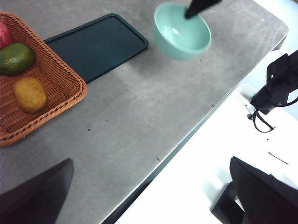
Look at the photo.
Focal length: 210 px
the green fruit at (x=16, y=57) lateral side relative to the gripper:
left
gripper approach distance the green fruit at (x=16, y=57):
33.2 cm
